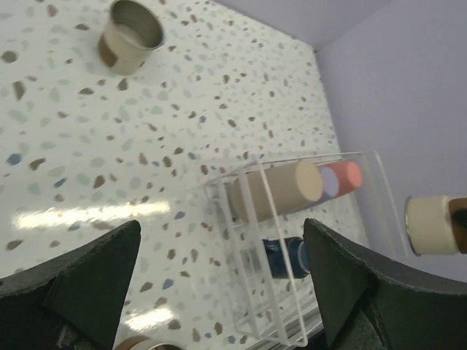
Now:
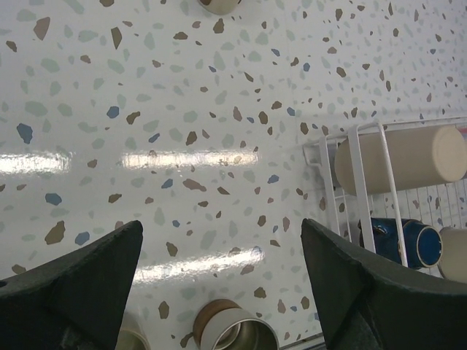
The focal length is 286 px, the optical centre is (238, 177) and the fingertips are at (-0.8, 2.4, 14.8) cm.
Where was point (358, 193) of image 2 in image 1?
[250, 221]
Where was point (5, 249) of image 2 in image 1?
out of view
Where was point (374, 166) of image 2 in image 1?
[259, 196]
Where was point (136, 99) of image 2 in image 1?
[40, 147]
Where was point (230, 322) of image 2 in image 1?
out of view
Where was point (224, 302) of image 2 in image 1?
[138, 338]
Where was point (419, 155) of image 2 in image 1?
[288, 185]
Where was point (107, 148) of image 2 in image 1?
[7, 194]
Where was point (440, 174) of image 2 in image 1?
[304, 197]
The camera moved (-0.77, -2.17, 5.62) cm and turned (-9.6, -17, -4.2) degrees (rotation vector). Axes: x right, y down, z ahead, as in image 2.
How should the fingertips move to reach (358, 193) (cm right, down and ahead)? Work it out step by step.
Same point in image 1: (250, 221)
Lens distortion: small, but the point shifts too little to triangulate reliably
Depth by eye ≈ 34.1 cm
Right of the camera ≈ 14.5 cm
Down from the camera ≈ 2.0 cm
From the fingertips = (right, down, depth) − fingertips = (14.5, 2.0, 34.1) − (-0.8, 2.4, 14.8) = (15.3, -0.4, 19.3) cm
Between the fingers? no
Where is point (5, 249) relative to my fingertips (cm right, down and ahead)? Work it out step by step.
Same point in image 1: out of view, so can't triangulate
Depth by eye ≈ 27.9 cm
Right of the camera ≈ -23.1 cm
Down from the camera ≈ 7.1 cm
From the fingertips = (right, down, depth) − fingertips = (-23.1, 7.1, 27.9) − (-0.8, 2.4, 14.8) = (-22.3, 4.7, 13.1) cm
Between the fingers? no
